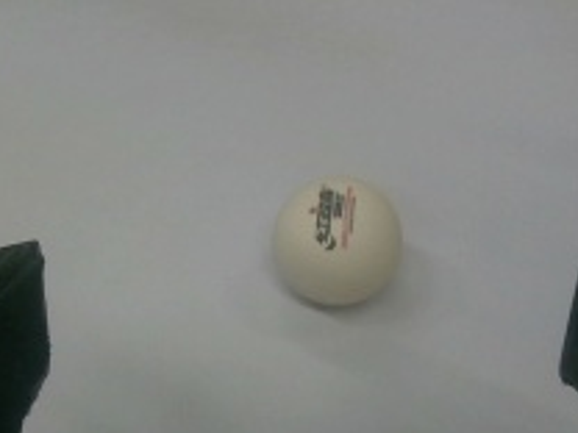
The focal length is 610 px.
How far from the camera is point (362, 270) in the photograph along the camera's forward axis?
0.576 ft

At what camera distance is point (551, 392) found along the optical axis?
0.180 metres

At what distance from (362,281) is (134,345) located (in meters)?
0.074

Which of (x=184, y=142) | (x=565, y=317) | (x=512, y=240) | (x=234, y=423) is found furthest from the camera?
(x=184, y=142)

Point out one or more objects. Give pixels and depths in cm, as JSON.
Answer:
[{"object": "ball", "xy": [337, 242], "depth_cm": 17.3}]

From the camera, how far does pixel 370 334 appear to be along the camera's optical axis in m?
0.193

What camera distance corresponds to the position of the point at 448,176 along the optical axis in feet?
0.813

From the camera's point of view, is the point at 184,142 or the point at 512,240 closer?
the point at 512,240

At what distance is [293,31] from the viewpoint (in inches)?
13.09

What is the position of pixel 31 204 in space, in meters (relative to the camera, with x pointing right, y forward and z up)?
(-0.102, 0.233, 0.005)

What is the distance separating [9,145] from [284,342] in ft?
0.518

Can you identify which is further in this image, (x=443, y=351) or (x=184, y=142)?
(x=184, y=142)

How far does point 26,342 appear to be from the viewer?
0.079 m

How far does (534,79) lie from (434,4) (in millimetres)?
87

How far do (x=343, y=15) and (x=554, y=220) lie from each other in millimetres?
176

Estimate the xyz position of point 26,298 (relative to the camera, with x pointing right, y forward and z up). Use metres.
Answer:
(-0.036, 0.080, -0.011)

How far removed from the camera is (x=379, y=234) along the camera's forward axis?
0.585 feet

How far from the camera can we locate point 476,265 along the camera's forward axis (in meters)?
0.215
